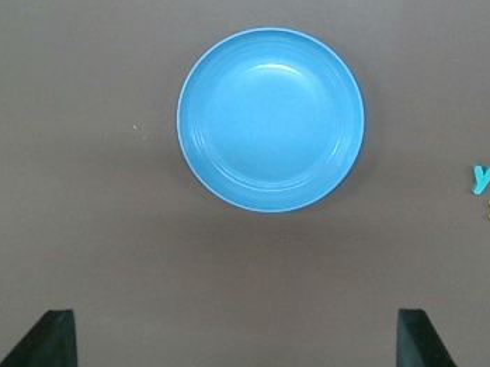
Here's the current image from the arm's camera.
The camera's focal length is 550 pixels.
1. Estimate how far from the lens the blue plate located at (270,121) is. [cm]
About 59.6 cm from the camera.
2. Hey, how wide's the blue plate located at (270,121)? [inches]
Best guess: 7.8 in.
